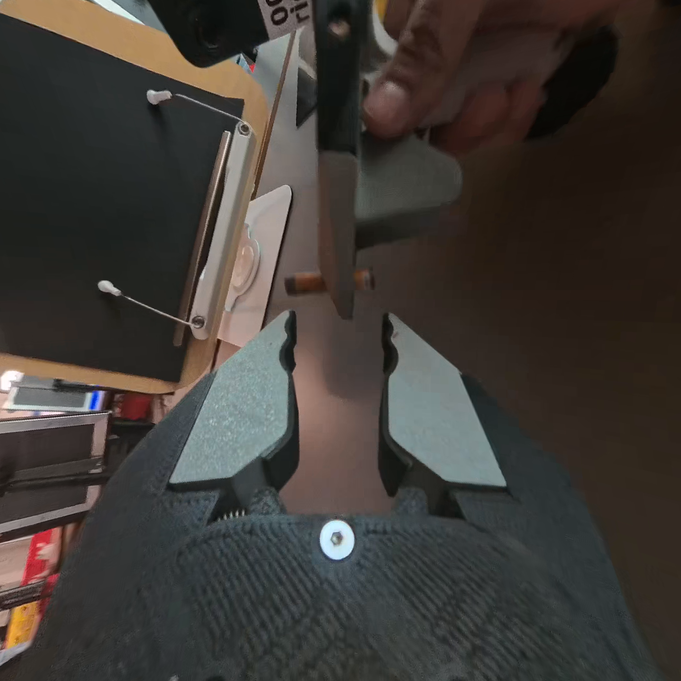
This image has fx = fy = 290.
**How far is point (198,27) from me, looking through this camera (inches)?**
5.4 inches.

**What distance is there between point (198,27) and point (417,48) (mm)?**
113 millimeters.

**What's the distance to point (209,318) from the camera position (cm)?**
27.0 centimeters.

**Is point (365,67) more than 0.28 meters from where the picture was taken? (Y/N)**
N.

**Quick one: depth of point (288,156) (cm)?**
40.2 centimeters.

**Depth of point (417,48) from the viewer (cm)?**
10.2 centimeters.

